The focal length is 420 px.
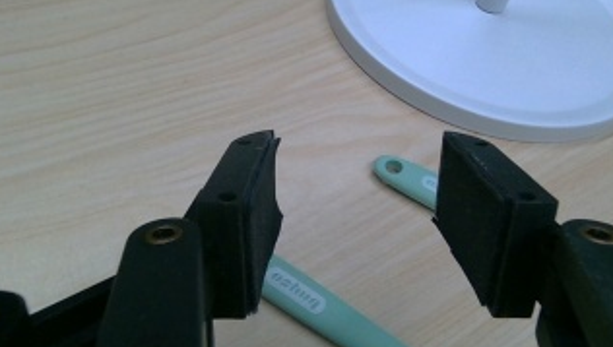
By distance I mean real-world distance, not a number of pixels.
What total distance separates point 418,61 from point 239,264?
0.18 m

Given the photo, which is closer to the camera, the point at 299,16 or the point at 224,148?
the point at 224,148

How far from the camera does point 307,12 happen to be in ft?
0.85

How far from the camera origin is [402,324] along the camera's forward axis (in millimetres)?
157

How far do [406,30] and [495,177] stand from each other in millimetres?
179

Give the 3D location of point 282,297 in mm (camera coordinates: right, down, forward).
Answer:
(-8, 45, 153)

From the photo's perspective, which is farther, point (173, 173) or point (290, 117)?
point (290, 117)

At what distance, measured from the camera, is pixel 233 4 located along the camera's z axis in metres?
0.26

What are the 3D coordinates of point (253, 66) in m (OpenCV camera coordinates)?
(-0.028, -0.057, 0.228)

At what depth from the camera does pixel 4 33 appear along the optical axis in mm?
226

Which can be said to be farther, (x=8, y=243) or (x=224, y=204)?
(x=8, y=243)

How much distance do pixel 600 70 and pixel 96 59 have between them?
11.14 inches

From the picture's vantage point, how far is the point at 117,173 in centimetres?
18.4

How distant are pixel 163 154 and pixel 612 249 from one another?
17.0cm

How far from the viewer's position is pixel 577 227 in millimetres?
72

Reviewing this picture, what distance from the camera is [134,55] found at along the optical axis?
0.23 m

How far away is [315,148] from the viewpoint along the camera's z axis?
0.656 ft

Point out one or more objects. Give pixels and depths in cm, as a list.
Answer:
- brush handle (348, 313): 15.1 cm
